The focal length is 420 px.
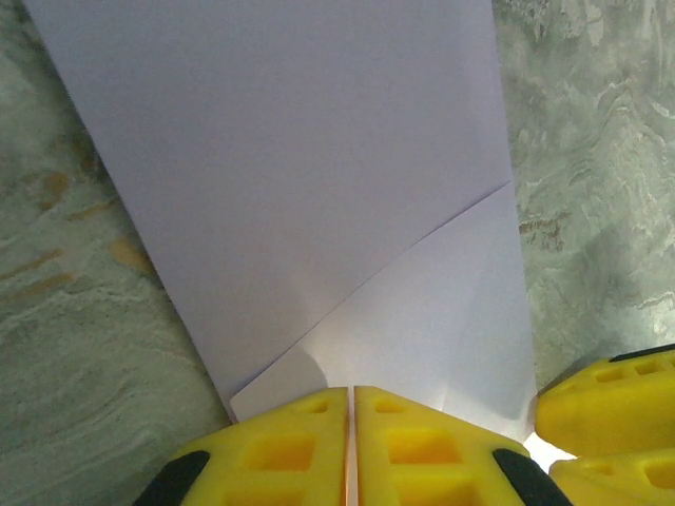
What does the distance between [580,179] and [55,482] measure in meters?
0.168

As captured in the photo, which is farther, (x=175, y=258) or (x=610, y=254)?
(x=610, y=254)

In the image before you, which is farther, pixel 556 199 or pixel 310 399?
pixel 556 199

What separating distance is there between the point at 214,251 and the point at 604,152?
156mm

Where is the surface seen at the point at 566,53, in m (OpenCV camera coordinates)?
(0.072, -0.064, 0.131)

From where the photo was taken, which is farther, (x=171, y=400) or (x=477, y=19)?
(x=477, y=19)

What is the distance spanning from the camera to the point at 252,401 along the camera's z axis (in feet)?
0.262

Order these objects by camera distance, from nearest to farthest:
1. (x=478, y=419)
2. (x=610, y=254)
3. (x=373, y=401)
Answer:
(x=373, y=401), (x=478, y=419), (x=610, y=254)

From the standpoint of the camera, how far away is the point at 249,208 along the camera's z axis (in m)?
0.074

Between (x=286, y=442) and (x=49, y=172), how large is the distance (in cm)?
5.5

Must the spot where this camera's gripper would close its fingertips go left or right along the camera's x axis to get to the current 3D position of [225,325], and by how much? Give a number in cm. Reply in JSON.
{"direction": "left", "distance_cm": 2.2}

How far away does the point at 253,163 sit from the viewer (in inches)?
2.86

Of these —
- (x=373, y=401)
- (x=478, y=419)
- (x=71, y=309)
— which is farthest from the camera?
(x=478, y=419)

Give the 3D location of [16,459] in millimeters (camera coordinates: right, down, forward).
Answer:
(-46, 29, 58)

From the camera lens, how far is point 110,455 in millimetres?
65

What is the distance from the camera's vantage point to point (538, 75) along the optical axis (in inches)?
4.82

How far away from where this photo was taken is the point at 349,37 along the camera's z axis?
81mm

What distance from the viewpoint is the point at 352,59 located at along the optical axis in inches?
3.23

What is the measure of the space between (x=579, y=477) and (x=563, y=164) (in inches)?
3.76

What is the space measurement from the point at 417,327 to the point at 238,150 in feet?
0.207

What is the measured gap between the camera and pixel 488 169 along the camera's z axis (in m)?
0.115

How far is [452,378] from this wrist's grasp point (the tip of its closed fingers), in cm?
4.1

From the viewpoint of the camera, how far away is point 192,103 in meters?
0.065

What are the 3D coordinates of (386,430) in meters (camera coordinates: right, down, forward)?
(0.007, 0.030, 0.070)

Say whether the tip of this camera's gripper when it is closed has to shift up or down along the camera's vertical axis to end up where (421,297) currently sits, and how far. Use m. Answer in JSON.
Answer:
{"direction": "up", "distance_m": 0.024}

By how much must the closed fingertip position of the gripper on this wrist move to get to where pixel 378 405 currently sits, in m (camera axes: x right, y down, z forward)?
(0.006, -0.005, -0.012)

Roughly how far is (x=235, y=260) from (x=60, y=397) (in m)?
0.033
